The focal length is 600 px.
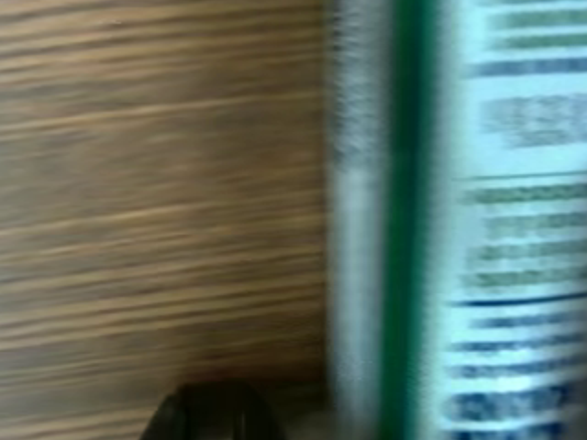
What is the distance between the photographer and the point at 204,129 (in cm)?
8.1

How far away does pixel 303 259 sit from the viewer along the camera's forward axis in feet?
0.298

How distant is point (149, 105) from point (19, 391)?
0.161ft

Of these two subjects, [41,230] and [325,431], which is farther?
[325,431]

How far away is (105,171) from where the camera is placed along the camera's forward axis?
0.080m

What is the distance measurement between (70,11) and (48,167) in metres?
0.021

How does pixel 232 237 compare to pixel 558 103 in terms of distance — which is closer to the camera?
pixel 558 103

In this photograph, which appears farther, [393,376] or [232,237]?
[232,237]

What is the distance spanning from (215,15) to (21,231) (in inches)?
1.59

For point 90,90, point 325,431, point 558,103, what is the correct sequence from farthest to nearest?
point 325,431
point 90,90
point 558,103

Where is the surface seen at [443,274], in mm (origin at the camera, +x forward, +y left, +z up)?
(60, -14, -5)

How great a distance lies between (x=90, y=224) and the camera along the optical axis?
0.082 metres

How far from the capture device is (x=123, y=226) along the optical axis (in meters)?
0.083

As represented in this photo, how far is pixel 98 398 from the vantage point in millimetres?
91

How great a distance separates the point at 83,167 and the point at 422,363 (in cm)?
5.0

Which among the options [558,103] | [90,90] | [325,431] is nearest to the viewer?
[558,103]

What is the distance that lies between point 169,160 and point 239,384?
38mm

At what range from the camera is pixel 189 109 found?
8.0cm

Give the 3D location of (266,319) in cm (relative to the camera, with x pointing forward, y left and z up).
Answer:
(9.3, 0.4, -1.5)

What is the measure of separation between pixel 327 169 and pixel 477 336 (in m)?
0.034

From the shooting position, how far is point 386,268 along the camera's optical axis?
6.3cm

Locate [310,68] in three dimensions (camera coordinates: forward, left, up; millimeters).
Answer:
(82, -2, 21)

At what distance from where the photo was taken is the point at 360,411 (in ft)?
0.232
